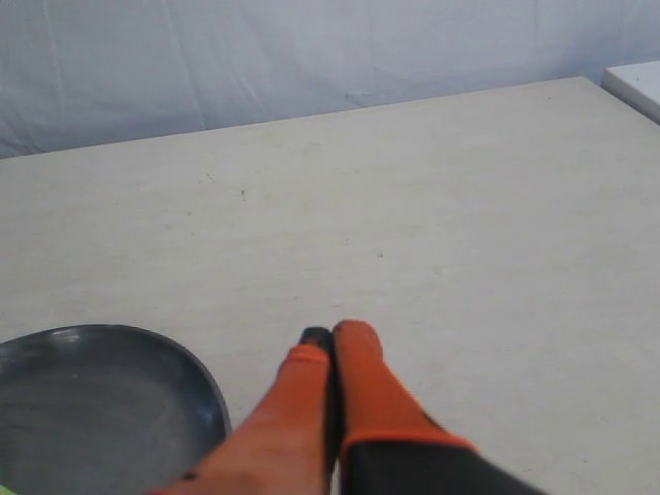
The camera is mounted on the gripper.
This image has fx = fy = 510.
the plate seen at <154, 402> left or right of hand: left
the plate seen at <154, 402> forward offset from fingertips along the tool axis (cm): 17
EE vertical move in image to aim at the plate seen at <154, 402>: down
